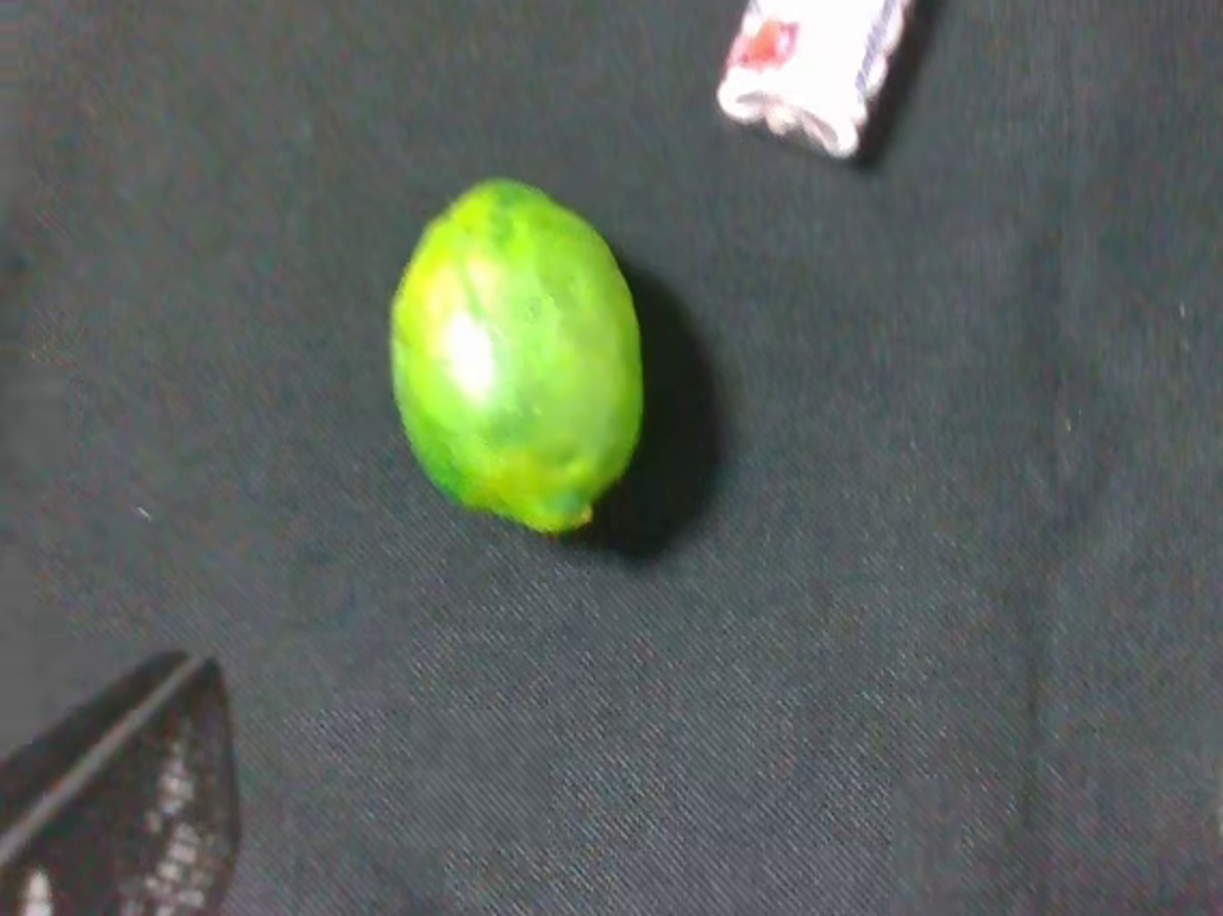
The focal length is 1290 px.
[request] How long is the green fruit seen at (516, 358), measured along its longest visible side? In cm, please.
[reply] Estimated 8.6 cm.
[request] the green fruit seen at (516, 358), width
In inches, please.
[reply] About 2.4 in.
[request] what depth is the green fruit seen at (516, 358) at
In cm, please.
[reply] It's roughly 30.6 cm from the lens.
